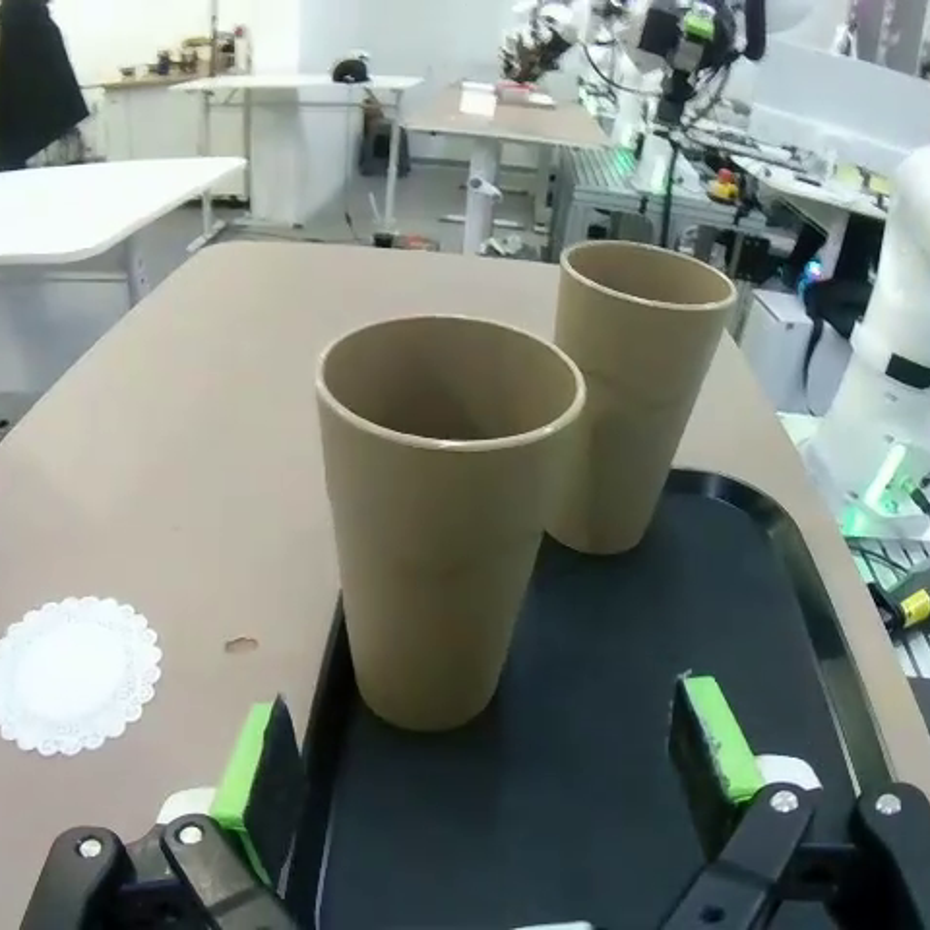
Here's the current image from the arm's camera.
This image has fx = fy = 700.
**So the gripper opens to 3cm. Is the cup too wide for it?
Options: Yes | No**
Yes

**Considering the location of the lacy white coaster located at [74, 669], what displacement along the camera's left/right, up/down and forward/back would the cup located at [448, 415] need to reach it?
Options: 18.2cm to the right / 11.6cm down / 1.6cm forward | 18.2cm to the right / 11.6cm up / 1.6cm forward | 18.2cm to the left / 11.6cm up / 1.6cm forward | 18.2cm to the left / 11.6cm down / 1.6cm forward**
18.2cm to the left / 11.6cm down / 1.6cm forward

